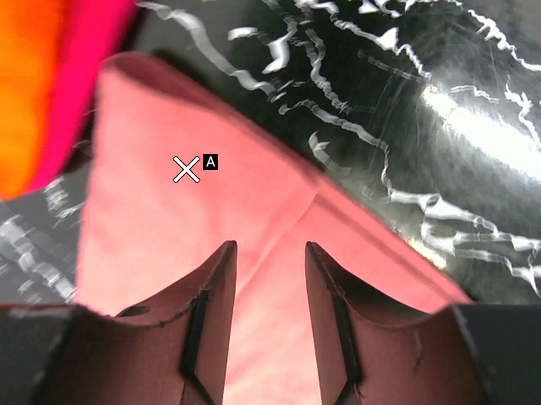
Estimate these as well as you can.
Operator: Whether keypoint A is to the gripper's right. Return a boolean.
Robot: false
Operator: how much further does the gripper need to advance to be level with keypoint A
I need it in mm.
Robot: roughly 63 mm
